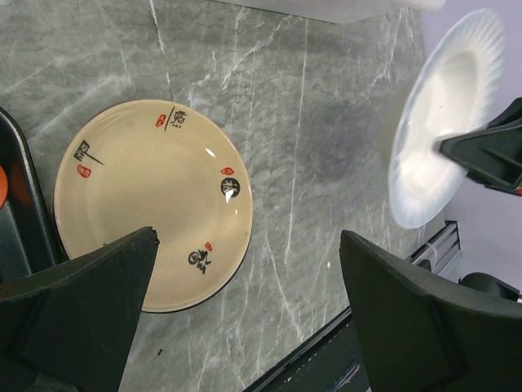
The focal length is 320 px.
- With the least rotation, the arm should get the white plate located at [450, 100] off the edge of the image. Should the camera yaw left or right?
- Left.
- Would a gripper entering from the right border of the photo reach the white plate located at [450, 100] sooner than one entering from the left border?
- Yes.
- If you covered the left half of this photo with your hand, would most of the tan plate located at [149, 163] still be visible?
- No.
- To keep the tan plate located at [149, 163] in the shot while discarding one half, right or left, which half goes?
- Right.
